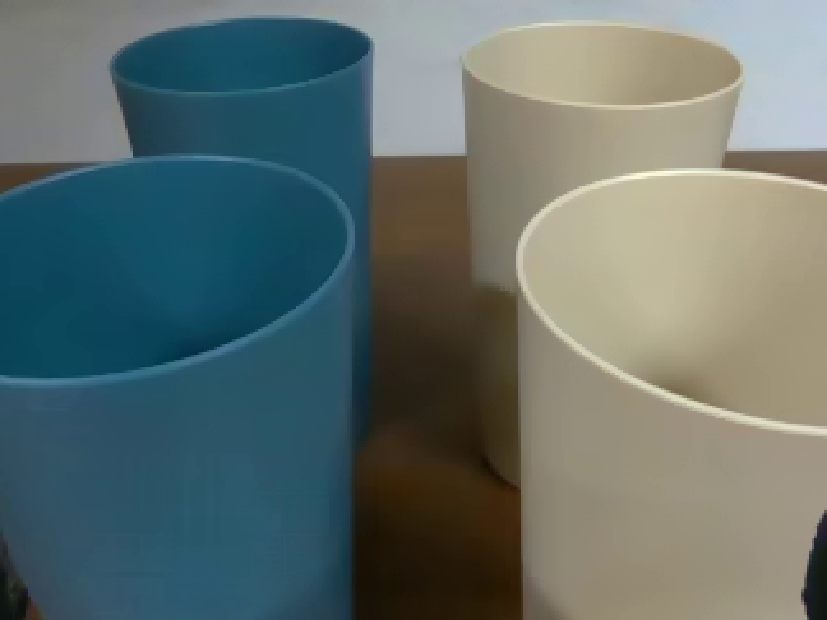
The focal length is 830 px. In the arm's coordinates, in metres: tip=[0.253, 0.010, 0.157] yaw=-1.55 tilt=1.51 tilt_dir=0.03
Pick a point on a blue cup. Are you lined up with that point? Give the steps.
Blue cup: at (121, 307)
Going straight down, the gripper lands: below the image
Error right in the image ≈ -0.077 m
Error up in the image ≈ 0.109 m
Image right, in the arm's axes = (cos(yaw), sin(yaw)) = (cos(-1.55), sin(-1.55)) = (0.021, -1.000)
Image up, in the arm's axes = (-sin(yaw), cos(yaw)) = (1.000, 0.021)
Move = error right × image right + error up × image up = -0.077 × (0.021, -1.000) + 0.109 × (1.000, 0.021) = (0.107, 0.079) m
New position = tip + move = (0.253, 0.010) + (0.107, 0.079) = (0.360, 0.089) m
Distance to move = √(0.107² + 0.079²) = 0.133 m
Lined up (within 0.02 m)? 0.133 ≥ 0.02, so no
